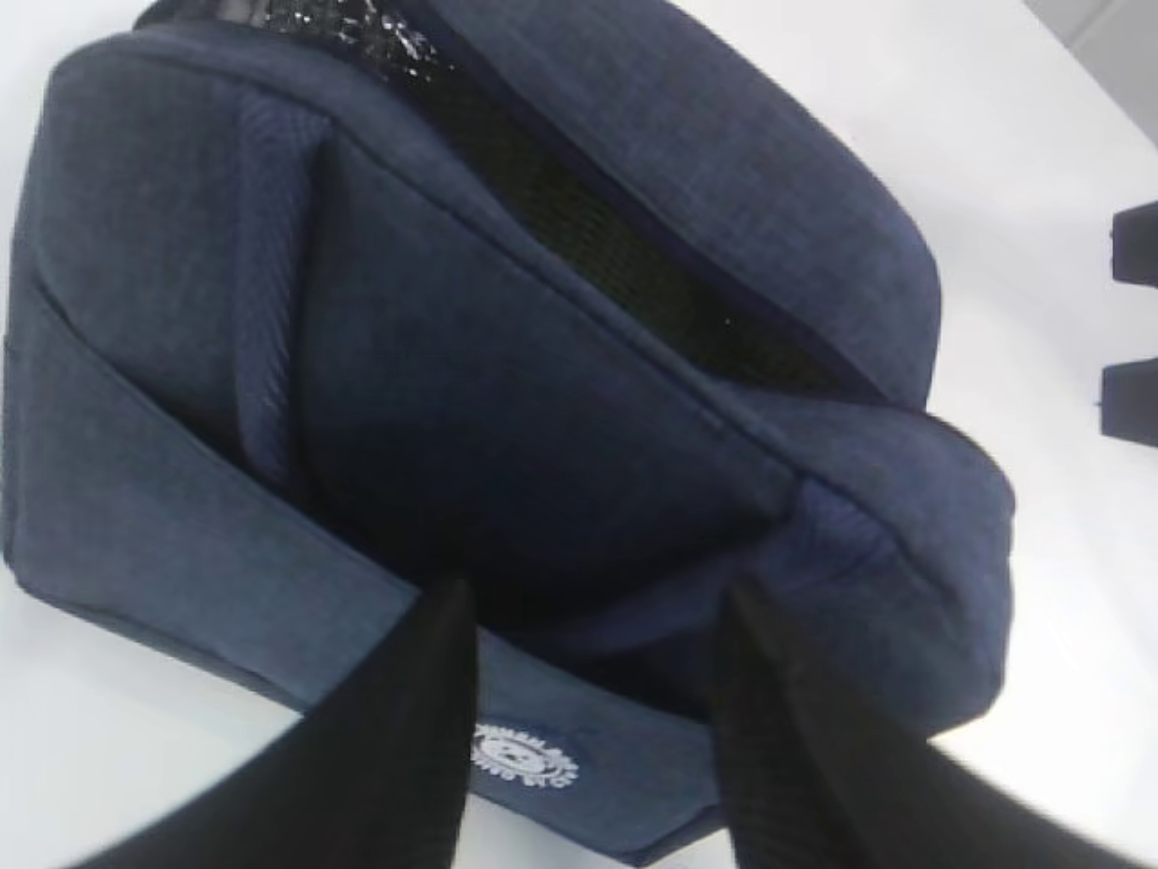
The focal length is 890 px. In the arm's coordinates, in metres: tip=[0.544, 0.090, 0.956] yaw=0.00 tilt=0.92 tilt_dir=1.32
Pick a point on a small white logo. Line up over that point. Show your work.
Small white logo: pixel (509, 752)
Going straight down, the gripper lands at: (402, 786)
Offset right in the image ≈ 0.015 m
Offset up in the image ≈ 0.001 m
Image right, in the arm's axes = (cos(yaw), sin(yaw)) = (cos(0.00), sin(0.00)) = (1.000, 0.000)
Image up, in the arm's axes = (-sin(yaw), cos(yaw)) = (0.000, 1.000)
Move = offset right × image right + offset up × image up = 0.015 × (1.000, 0.000) + 0.001 × (0.000, 1.000) = (0.015, 0.001) m
Target = tip + move = (0.544, 0.090) + (0.015, 0.001) = (0.559, 0.091) m
Distance to move = √(0.015² + 0.001²) = 0.015 m
Lined up to begin with (within 0.02 m)? 0.015 < 0.02, so yes
